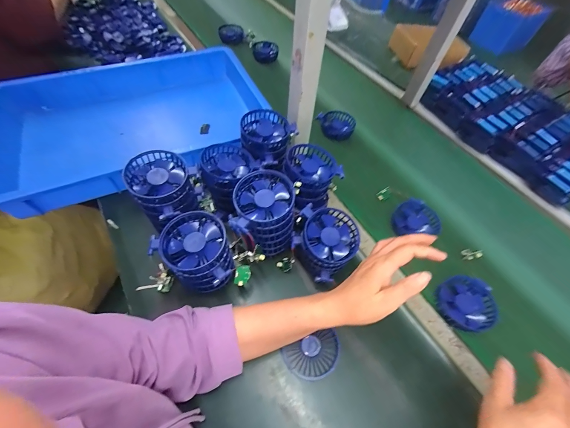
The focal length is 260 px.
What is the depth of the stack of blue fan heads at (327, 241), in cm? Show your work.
Edge pixels: (350, 217), (305, 269)
True size ≈ 12.0 cm
Size in pixels = √((350 − 305)² + (269 − 217)²) = 69 px
Depth = focal length × true size / size in pixels = 260 × 12.0 / 69 = 45.2 cm
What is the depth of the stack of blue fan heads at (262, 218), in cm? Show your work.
Edge pixels: (266, 169), (266, 256)
True size ≈ 14.8 cm
Size in pixels = 256 − 169 = 87 px
Depth = focal length × true size / size in pixels = 260 × 14.8 / 87 = 44.2 cm
